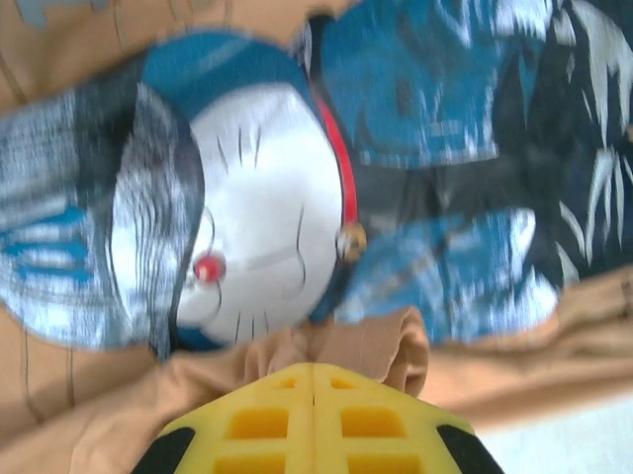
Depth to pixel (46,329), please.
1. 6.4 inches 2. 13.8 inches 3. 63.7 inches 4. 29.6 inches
1. 6.4 inches
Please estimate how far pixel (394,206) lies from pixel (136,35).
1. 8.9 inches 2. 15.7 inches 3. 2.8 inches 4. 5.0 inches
4. 5.0 inches
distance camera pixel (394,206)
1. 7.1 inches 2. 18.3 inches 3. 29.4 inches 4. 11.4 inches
1. 7.1 inches
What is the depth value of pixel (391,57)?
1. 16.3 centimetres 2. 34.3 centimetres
1. 16.3 centimetres
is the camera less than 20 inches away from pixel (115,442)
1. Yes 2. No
1. Yes
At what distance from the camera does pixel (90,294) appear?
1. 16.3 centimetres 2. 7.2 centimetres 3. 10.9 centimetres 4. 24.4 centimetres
1. 16.3 centimetres
